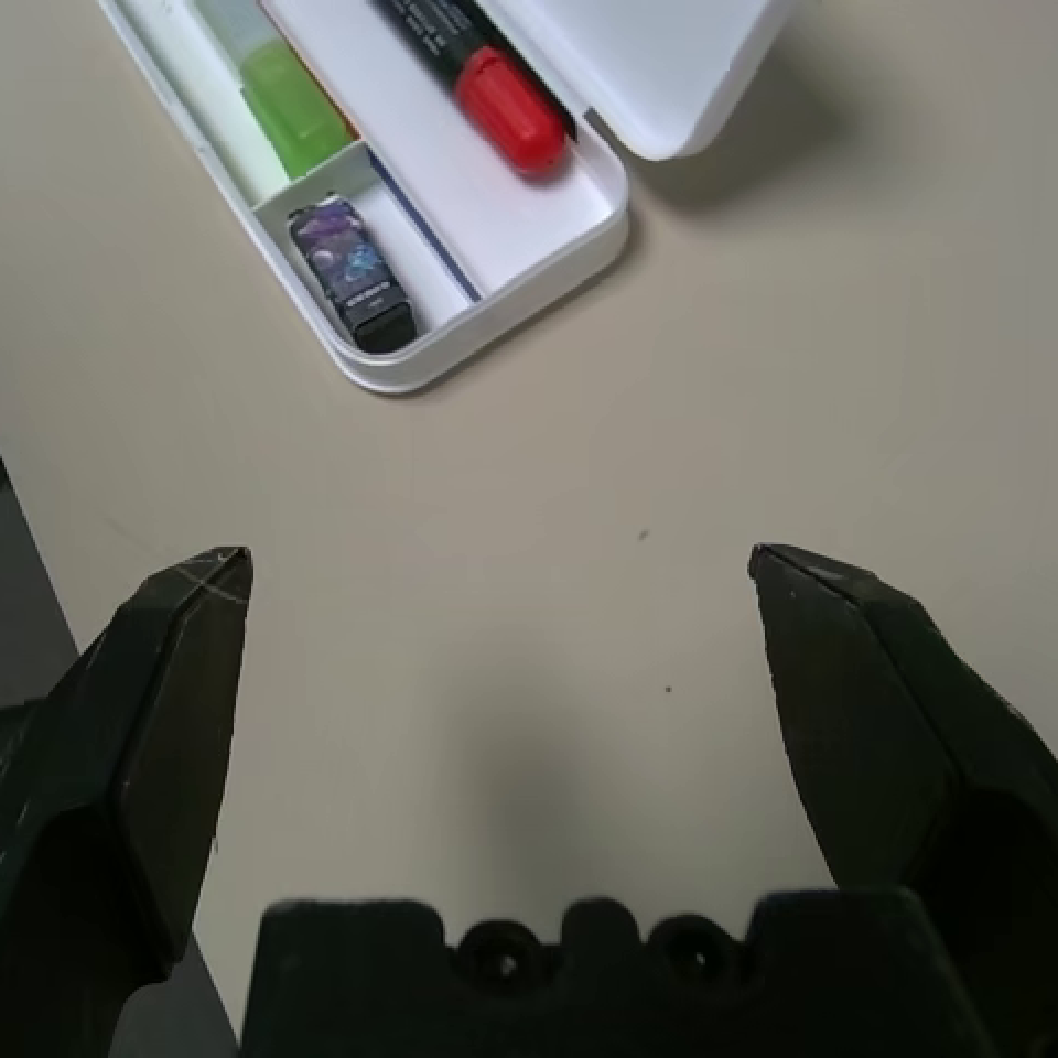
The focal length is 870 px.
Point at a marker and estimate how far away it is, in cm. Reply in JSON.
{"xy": [494, 89], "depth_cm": 22.7}
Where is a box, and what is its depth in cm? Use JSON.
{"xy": [488, 243], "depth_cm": 22.7}
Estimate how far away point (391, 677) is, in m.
0.20
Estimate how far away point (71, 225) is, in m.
0.25
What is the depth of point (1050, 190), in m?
0.21
